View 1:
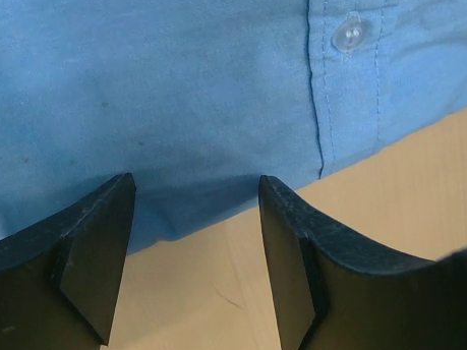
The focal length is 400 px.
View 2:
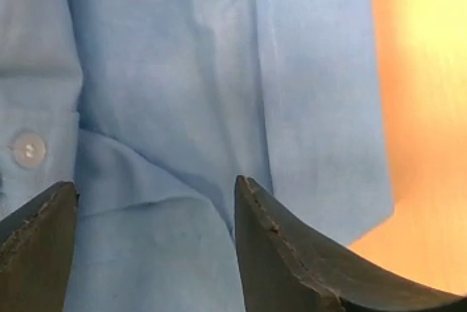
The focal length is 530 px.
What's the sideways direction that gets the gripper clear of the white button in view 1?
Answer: Left
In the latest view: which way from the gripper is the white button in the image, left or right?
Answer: Left
